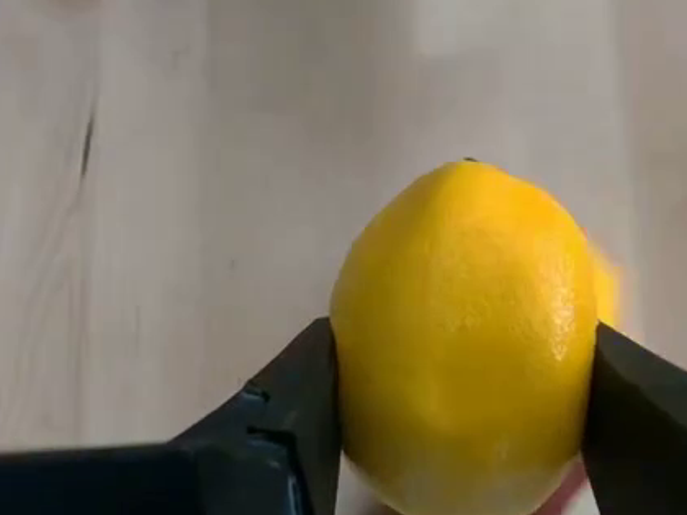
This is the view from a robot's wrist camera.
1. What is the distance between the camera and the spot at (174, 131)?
Around 24.1 cm.
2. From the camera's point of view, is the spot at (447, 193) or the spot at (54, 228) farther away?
The spot at (54, 228) is more distant.
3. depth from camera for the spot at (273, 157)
Close to 23.7 cm.
